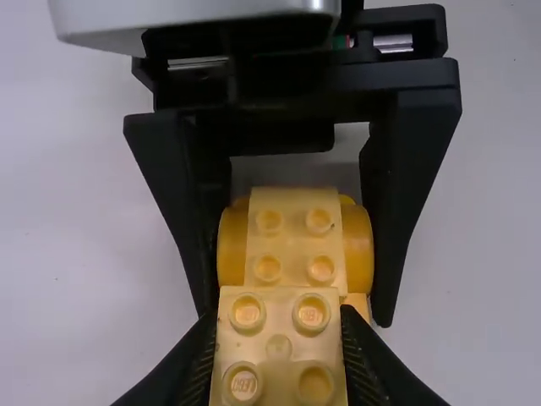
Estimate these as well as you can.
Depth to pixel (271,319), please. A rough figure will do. 8cm.
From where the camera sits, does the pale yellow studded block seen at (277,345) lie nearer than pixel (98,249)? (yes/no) Yes.
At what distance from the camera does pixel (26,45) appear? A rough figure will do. 23cm.
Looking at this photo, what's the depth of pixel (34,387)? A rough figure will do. 12cm.
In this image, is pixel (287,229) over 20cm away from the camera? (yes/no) No.
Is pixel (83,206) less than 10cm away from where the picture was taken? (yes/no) No.
